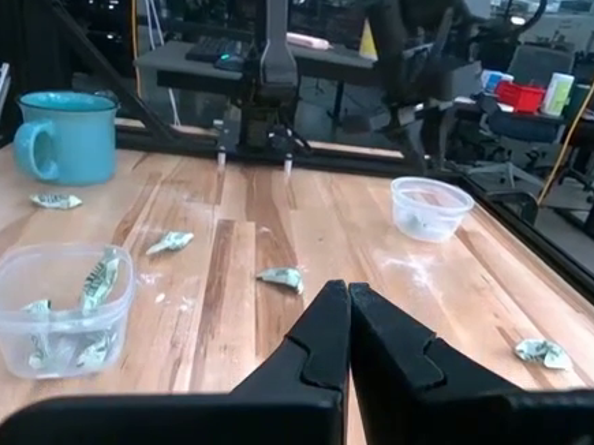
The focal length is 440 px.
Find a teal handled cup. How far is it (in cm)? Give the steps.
Pixel: (64, 137)
Edges: (15, 137), (115, 139)
Apparent size = √((115 - 15)² + (139 - 137)²) = 100 px
Real size ≈ 11.1 cm
Distance from the camera = focal length × real size / apparent size = 440 × 11.1 / 100 = 48.8 cm
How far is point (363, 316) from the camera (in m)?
0.085
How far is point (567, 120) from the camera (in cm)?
257.7
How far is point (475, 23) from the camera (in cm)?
44.5
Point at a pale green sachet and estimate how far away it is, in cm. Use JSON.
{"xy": [286, 276], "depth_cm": 43.0}
